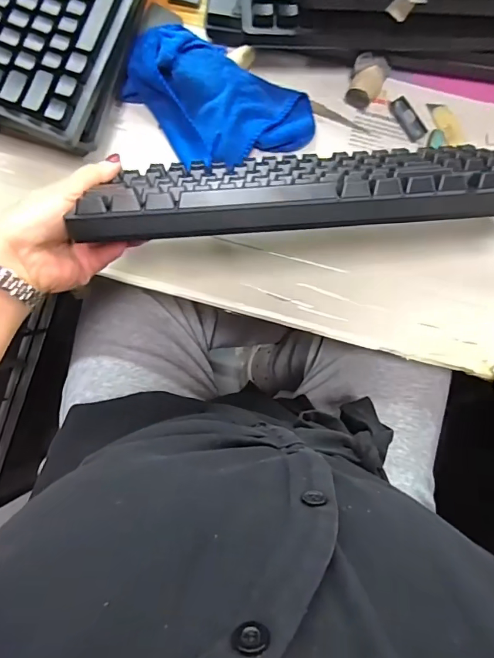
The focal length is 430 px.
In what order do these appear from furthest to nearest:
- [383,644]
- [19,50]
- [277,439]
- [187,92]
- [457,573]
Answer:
[187,92] → [19,50] → [277,439] → [457,573] → [383,644]

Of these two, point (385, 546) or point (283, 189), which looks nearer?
point (385, 546)

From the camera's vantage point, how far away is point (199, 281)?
18.23 inches

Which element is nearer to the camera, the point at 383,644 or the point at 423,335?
the point at 383,644

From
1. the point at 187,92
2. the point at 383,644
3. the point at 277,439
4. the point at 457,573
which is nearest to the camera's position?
the point at 383,644

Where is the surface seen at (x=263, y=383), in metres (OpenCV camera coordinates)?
(0.033, 0.109, 0.849)

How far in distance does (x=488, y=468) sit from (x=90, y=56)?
2.384 ft

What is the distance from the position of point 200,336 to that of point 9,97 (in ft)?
1.223

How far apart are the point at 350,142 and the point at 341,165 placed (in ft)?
0.426

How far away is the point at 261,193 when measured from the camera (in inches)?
12.26

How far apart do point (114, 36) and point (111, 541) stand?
1.401 ft

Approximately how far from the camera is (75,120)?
1.268 feet

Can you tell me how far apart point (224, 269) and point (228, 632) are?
14.43 inches

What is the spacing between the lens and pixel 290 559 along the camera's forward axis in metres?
0.170

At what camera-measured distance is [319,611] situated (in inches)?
6.27

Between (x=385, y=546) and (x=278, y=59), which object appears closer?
(x=385, y=546)

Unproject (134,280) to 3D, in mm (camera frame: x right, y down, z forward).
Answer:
(-116, -50, 440)

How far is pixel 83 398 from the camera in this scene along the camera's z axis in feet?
1.689

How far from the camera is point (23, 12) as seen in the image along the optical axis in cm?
37.3

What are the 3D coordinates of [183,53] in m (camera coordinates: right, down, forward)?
(-0.063, -0.277, 0.429)

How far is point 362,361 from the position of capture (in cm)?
51.1

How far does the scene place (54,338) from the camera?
773 millimetres

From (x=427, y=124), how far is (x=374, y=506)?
1.412 ft
